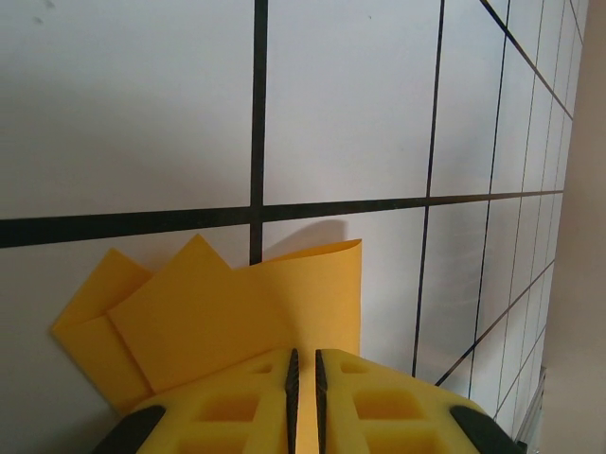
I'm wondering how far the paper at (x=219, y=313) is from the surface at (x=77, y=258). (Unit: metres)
0.03 metres
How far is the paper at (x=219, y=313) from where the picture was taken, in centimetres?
8 centimetres
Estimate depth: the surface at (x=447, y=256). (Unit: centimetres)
19 centimetres
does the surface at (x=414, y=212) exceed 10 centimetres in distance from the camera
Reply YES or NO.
YES
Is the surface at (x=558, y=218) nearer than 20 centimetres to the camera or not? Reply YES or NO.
NO
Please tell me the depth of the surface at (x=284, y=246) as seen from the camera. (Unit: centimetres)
10 centimetres
